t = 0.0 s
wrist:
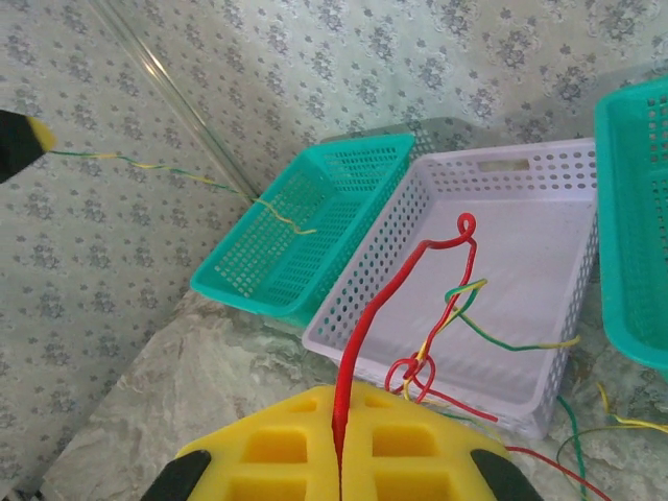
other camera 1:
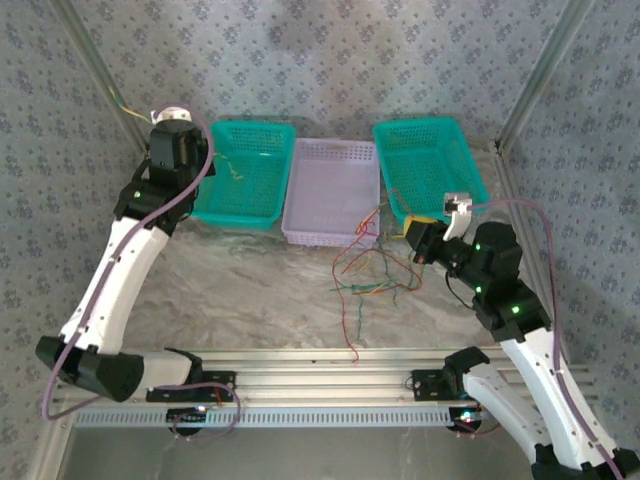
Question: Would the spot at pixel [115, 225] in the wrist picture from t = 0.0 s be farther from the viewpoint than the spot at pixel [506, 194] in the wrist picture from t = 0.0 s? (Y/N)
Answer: Y

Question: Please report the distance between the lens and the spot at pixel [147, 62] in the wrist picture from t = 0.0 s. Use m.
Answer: 0.825 m

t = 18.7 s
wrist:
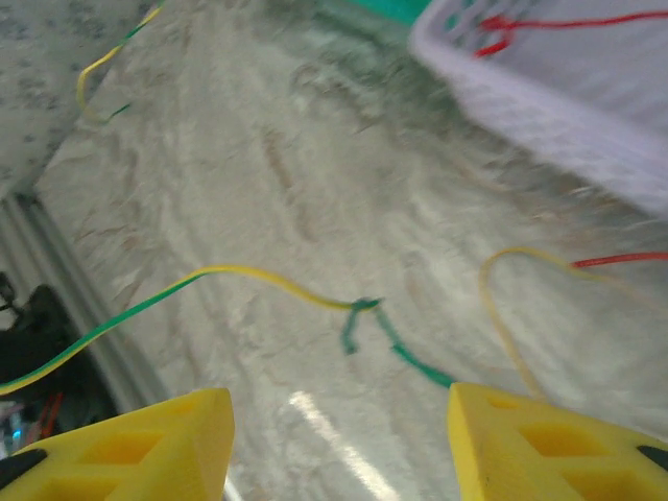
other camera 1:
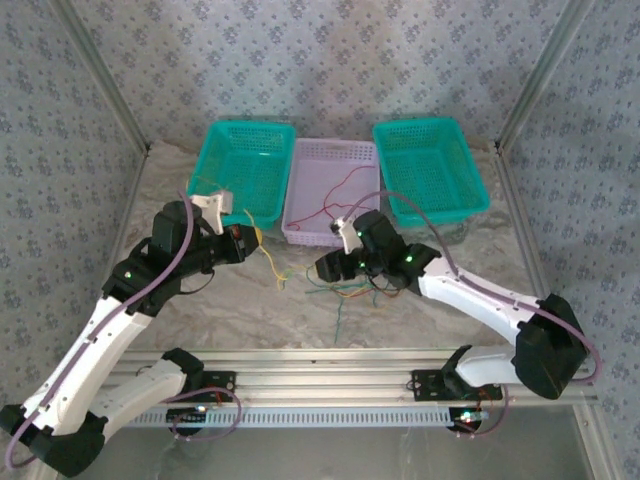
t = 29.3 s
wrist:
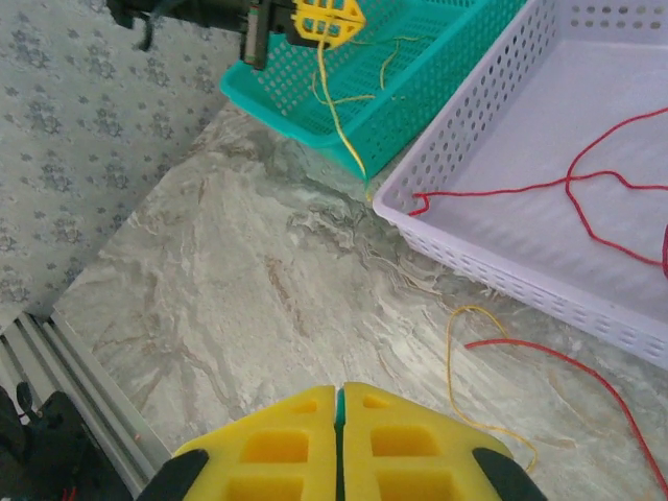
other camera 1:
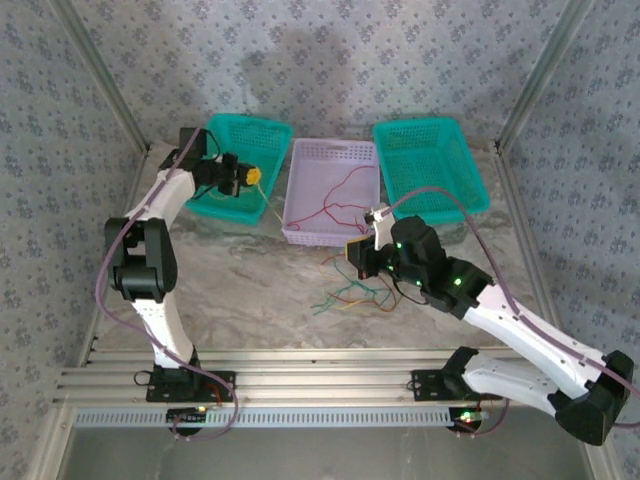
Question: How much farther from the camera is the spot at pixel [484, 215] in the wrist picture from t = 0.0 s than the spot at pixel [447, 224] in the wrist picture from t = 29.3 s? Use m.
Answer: 0.174 m

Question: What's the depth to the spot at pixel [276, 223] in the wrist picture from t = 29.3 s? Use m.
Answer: 0.502 m

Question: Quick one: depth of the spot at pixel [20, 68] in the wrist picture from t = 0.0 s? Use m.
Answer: 0.673 m

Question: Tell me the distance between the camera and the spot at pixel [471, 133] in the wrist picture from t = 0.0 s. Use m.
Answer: 0.645 m

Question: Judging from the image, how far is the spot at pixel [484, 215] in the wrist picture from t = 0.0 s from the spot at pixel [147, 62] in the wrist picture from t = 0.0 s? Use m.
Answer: 0.727 m

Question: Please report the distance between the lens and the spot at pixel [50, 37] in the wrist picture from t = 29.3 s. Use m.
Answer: 0.552 m

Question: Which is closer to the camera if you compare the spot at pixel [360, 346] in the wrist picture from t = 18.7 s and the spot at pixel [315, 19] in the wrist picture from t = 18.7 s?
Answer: The spot at pixel [360, 346] in the wrist picture from t = 18.7 s

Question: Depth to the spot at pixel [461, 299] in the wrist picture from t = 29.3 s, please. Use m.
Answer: 0.357 m

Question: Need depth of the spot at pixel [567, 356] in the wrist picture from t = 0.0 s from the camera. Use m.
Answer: 0.381 m

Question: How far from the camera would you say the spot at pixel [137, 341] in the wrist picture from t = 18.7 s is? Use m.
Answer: 0.356 m

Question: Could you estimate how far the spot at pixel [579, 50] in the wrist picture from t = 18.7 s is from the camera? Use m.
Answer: 0.239 m

